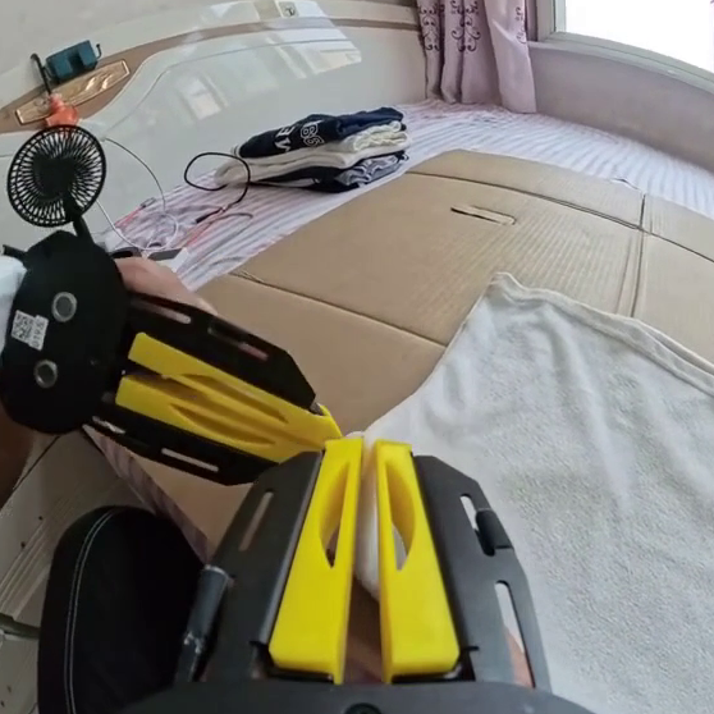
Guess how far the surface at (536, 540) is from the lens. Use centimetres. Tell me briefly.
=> Somewhere near 23.8 cm.
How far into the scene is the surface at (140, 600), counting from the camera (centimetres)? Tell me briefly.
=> 28.3 cm from the camera.
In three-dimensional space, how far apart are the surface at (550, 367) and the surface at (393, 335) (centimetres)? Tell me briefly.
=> Somewhere around 19.1 cm.
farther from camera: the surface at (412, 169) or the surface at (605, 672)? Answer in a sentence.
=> The surface at (412, 169) is further.
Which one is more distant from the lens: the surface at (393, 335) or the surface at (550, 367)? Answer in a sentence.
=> The farther one is the surface at (393, 335).
